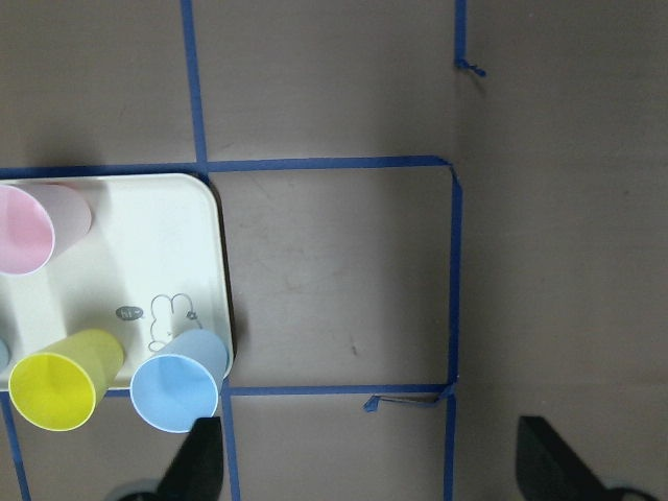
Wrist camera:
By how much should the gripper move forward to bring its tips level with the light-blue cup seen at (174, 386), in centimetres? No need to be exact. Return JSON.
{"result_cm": 30}
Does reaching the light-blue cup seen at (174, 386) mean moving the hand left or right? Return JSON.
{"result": "left"}
